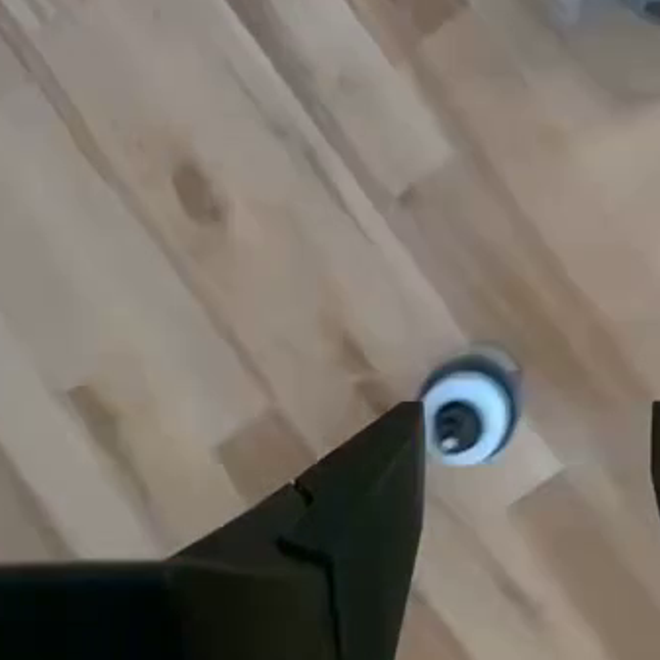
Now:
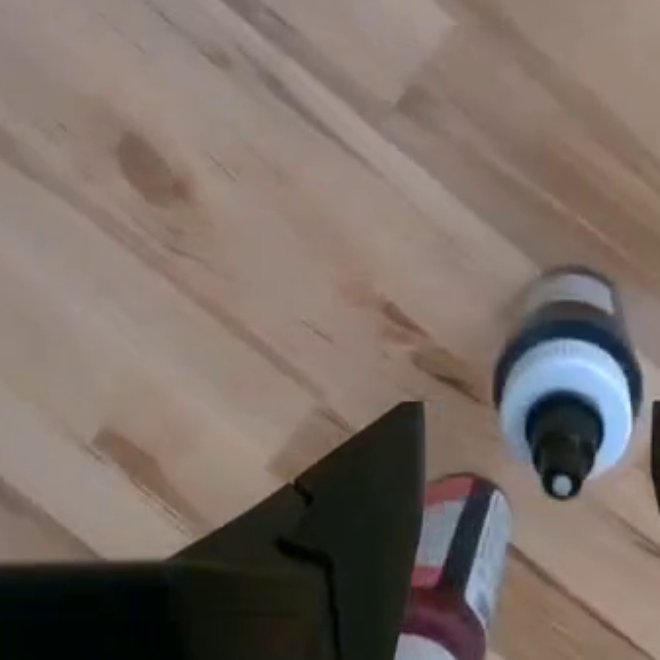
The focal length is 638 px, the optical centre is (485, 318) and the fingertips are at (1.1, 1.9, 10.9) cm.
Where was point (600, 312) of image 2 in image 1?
[505, 375]
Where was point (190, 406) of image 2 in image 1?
[164, 383]
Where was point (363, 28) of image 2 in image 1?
[389, 140]
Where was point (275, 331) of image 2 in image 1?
[255, 341]
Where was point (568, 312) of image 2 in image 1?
[483, 367]
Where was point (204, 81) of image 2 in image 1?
[263, 142]
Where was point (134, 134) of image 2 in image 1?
[193, 164]
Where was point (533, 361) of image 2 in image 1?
[452, 391]
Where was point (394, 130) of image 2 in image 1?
[390, 214]
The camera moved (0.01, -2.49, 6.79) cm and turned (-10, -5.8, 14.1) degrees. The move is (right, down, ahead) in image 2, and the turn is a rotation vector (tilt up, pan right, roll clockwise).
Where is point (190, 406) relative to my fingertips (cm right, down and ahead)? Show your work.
Match in image 1: (164, 383)
Lens distortion: small
Corrected for the turn = (164, 383) rotated by (10, 5.8, -14.1) degrees = (255, 337)
Disparity in y = 337 - 406 = -69 px
Pixels from centre = 337 - 318 = 19 px
Depth = (focal length * move down - pixels from centre * move ahead) / disparity = (638 * (-2.49) - 19 * 6.79) / (-69) = (-1588.62 - 129.01) / (-69) = -1717.63 / (-69) = 24.9 cm
Right of the camera = (x - centre x) * depth / focal length = (190 - 485) * 24.9 / 638 = -11.5 cm
Down from the camera = (y - centre y) * depth / focal length = (406 - 318) * 24.9 / 638 = 3.4 cm
From the fingertips = (right, down, depth) - fingertips = (-11.5, 3.4, 24.9) - (1.1, 1.9, 10.9) = (-12.6, 1.5, 14.0) cm
Would closing now pinch that exact spot? no
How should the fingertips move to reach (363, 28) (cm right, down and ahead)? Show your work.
Match in image 1: (389, 140)
Lens distortion: small
Corrected for the turn = (389, 140) rotated by (10, 5.8, -14.1) degrees = (393, 40)
Disparity in x = 393 - 363 = 30 px
Pixels from centre = 393 - 485 = -92 px
Depth = (focal length * move right - pixels from centre * move ahead) / disparity = (638 * 0.01 - (-92) * 6.79) / 30 = (6.38 - (-624.68)) / 30 = 631.06 / 30 = 21.0 cm
Right of the camera = (x - centre x) * depth / focal length = (363 - 485) * 21.0 / 638 = -4.0 cm
Down from the camera = (y - centre y) * depth / focal length = (28 - 318) * 21.0 / 638 = -9.5 cm
From the fingertips = (right, down, depth) - fingertips = (-4.0, -9.5, 21.0) - (1.1, 1.9, 10.9) = (-5.1, -11.4, 10.1) cm
Would closing now pinch that exact spot? no
